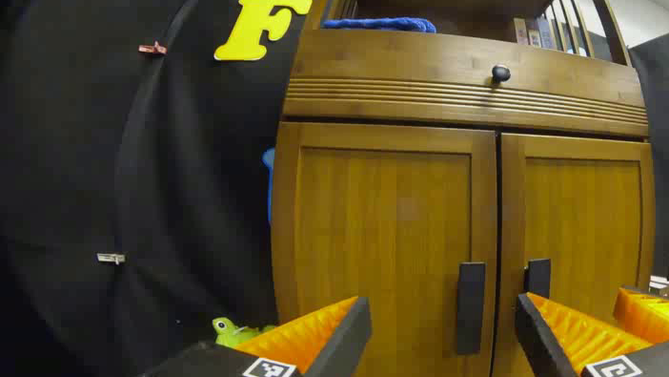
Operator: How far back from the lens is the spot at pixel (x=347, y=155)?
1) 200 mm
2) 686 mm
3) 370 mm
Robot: 3
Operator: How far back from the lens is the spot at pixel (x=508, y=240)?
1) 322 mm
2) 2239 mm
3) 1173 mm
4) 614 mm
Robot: 1
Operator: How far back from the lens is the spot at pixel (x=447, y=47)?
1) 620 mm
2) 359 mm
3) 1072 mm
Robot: 2
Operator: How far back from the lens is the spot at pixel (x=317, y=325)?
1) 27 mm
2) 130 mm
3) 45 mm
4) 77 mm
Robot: 2
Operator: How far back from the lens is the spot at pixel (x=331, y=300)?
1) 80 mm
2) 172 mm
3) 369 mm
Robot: 3
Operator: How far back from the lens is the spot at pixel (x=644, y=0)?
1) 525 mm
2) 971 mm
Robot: 2
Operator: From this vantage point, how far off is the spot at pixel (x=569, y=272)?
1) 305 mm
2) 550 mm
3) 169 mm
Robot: 1
